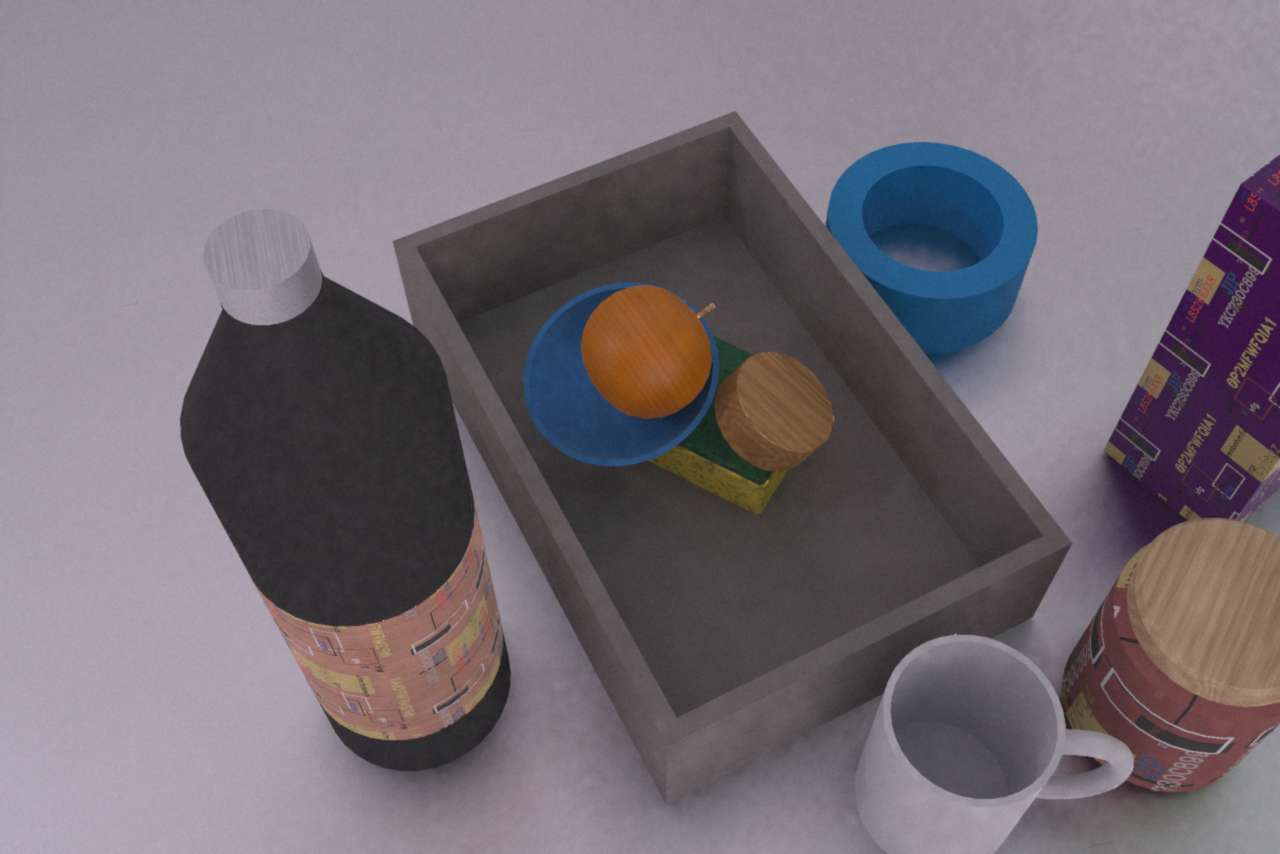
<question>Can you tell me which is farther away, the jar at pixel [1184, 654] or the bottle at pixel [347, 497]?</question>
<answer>Looks like the jar.</answer>
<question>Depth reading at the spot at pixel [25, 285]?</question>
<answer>The camera is 31 inches from the spot at pixel [25, 285].</answer>
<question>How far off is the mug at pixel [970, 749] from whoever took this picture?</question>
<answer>The camera is 24 inches from the mug at pixel [970, 749].</answer>
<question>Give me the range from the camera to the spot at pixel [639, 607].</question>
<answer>It's about 26 inches away.</answer>
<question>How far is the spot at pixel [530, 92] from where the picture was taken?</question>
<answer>That's 34 inches.</answer>
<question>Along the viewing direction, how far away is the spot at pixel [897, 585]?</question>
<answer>It's 26 inches away.</answer>
